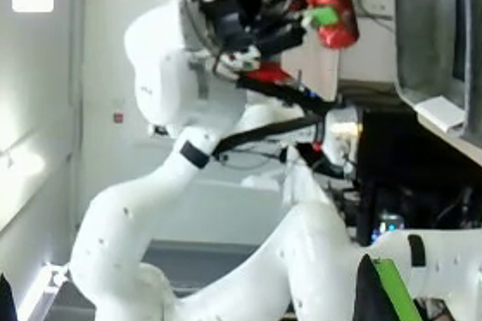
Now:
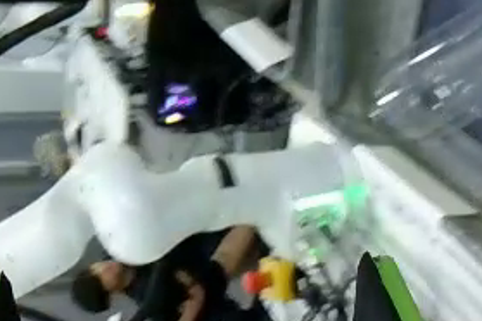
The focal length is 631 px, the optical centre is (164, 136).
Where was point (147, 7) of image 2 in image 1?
[358, 125]
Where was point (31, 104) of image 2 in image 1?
[247, 237]
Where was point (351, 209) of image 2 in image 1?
out of view
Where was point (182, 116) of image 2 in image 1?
hidden
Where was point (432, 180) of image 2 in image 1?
out of view
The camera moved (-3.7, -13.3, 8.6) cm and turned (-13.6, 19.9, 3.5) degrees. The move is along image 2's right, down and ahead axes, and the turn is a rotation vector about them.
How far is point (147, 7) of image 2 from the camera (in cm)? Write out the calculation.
Same point in image 1: (358, 125)
Lens distortion: too large to triangulate
Depth by eye ≈ 186.9 cm
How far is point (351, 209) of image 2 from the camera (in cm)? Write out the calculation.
Same point in image 1: out of view, so can't triangulate
Depth by eye ≈ 93.3 cm
